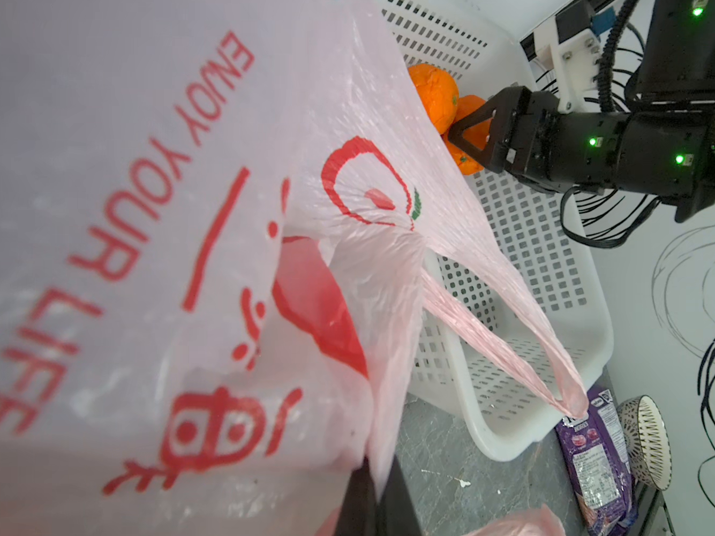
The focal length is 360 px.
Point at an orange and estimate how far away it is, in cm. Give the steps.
Location: (436, 85)
Endpoints: (426, 64), (451, 122)
Span in pixels = √((451 − 426)² + (122 − 64)²) = 63 px
Physical span ≈ 5.8 cm
Distance = focal length × physical span ÷ span in pixels = 360 × 5.8 ÷ 63 = 33.1 cm
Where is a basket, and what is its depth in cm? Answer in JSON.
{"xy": [640, 415], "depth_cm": 49.1}
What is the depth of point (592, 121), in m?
0.286
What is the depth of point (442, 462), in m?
0.326
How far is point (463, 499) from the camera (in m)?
0.332
